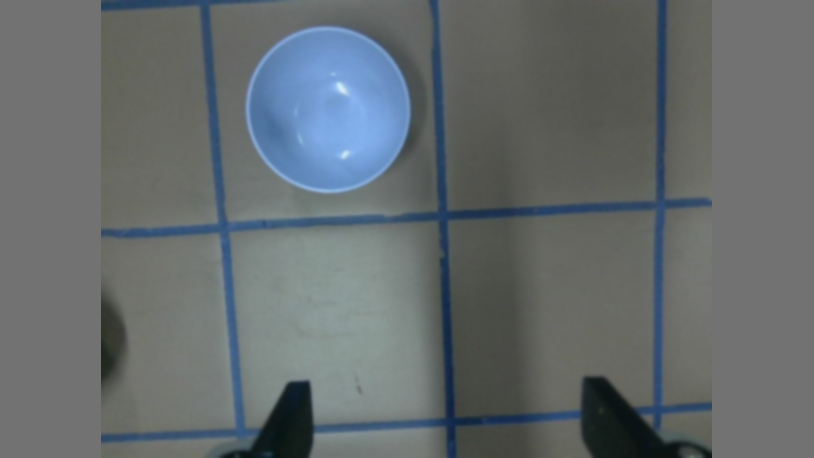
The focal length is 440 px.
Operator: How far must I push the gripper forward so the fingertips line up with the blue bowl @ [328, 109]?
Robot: 322 millimeters
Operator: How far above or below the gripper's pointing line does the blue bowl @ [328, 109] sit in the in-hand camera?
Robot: Up: 149 millimeters
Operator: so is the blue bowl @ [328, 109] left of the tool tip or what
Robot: Yes
